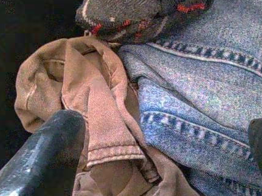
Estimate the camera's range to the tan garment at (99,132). roughly 139 mm
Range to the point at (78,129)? roughly 90 mm
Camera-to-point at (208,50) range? roughly 164 mm
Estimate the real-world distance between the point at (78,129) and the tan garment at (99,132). roughly 49 mm
